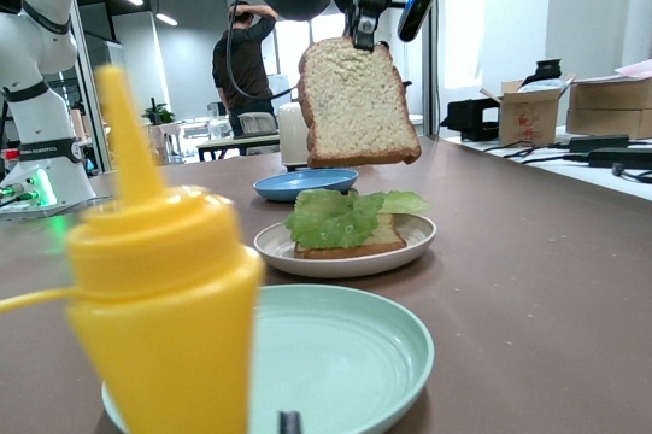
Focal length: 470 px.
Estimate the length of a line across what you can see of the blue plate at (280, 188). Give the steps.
Actual size: about 19.5 cm
Opposite edges: (258, 193), (356, 174)
Size in the image = sqrt((356 - 258)^2 + (193 - 174)^2) = 100 px
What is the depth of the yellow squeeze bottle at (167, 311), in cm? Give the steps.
Actual size: about 3.2 cm
Opposite edges: (68, 315), (252, 309)
Size in the image = sqrt((252 - 68)^2 + (315 - 309)^2) = 184 px
Depth = focal length * actual size / size in the image = 470 * 3.2 / 184 = 8.2 cm
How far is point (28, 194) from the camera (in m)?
1.01
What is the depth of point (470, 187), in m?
0.78
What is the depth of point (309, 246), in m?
0.49
